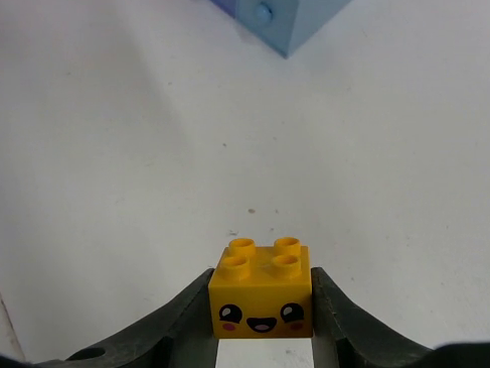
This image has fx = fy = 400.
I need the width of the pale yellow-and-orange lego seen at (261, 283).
Best guess: 1.2 in.
